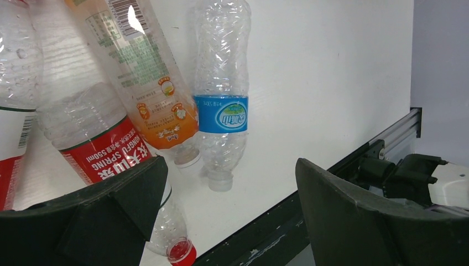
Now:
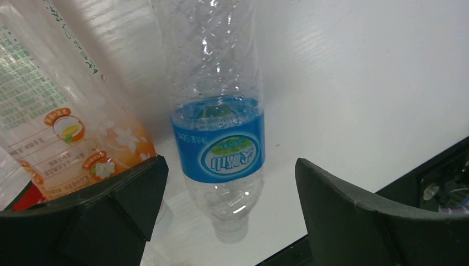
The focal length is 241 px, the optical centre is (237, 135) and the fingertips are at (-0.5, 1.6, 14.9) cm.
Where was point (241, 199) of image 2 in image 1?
[231, 151]
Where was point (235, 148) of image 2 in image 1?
[236, 111]
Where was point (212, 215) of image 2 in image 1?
[212, 160]
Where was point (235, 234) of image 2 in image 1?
[223, 183]
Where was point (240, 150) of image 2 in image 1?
[238, 113]
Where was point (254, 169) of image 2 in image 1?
[243, 128]
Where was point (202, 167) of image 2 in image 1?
[216, 122]
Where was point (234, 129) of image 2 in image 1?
[237, 100]
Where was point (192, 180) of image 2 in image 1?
[208, 134]
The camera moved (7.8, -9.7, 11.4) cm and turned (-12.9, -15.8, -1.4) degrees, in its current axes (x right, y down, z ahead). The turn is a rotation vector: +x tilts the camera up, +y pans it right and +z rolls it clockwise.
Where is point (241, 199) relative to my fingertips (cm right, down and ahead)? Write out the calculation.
Match in image 1: (231, 151)
Lens distortion: small
With the camera's turn undone = (231, 151) rotated by (12.9, 15.8, 1.4) degrees = (300, 96)
Parallax in y = 96 - 199 = -103 px
Pixels from centre = 96 - 135 = -39 px
Depth = (focal length × move down - pixels from centre × move ahead) / parallax = (241 × (-9.7) - (-39) × 11.4) / (-103) = (-2337.7 - (-444.6)) / (-103) = -1893.1 / (-103) = 18.4 cm
Right of the camera = (x - centre x) × depth / focal length = (241 - 237) × 18.4 / 241 = 0.3 cm
Down from the camera = (y - centre y) × depth / focal length = (199 - 135) × 18.4 / 241 = 4.9 cm
Offset = (right, down, depth) - fingertips = (0.3, 4.9, 18.4) - (-0.5, 1.6, 14.9) = (0.8, 3.3, 3.5) cm
Is that point where the fingertips would close? no
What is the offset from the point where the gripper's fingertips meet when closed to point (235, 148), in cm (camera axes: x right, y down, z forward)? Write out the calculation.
Match in image 1: (236, 111)
Lens distortion: small
With the camera's turn undone = (236, 111) rotated by (12.9, 15.8, 1.4) degrees = (308, 52)
Parallax in y = 52 - 148 = -96 px
Pixels from centre = 52 - 135 = -83 px
Depth = (focal length × move down - pixels from centre × move ahead) / parallax = (241 × (-9.7) - (-83) × 11.4) / (-96) = (-2337.7 - (-946.2)) / (-96) = -1391.5 / (-96) = 14.5 cm
Right of the camera = (x - centre x) × depth / focal length = (235 - 237) × 14.5 / 241 = -0.1 cm
Down from the camera = (y - centre y) × depth / focal length = (148 - 135) × 14.5 / 241 = 0.8 cm
Offset = (right, down, depth) - fingertips = (-0.1, 0.8, 14.5) - (-0.5, 1.6, 14.9) = (0.4, -0.8, -0.4) cm
Is that point where the fingertips would close? yes
